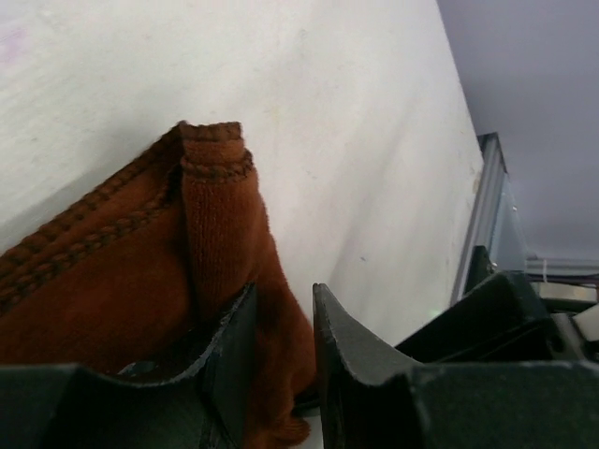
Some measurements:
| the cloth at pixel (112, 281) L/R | left |
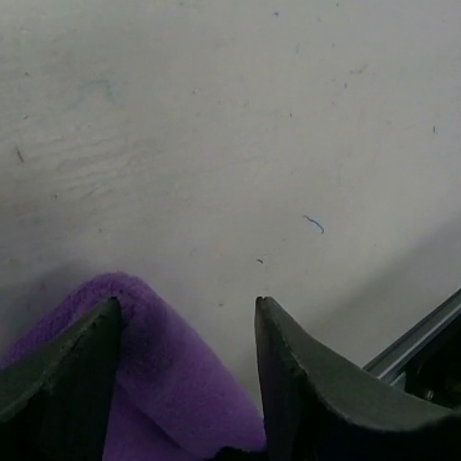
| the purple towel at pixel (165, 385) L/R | left |
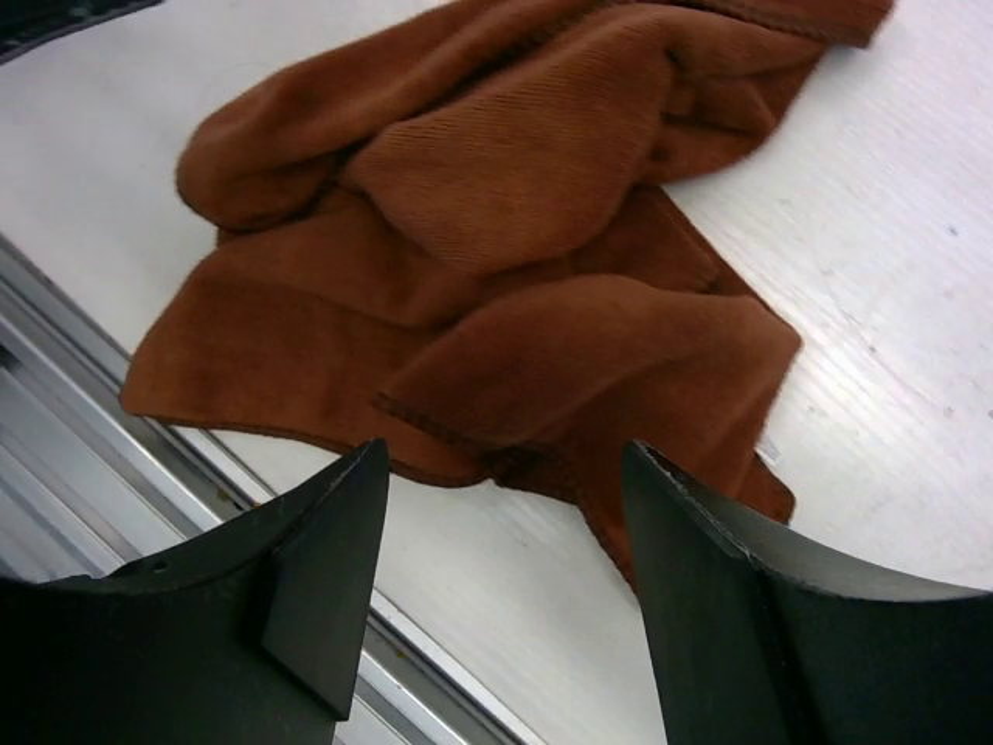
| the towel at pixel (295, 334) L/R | left |
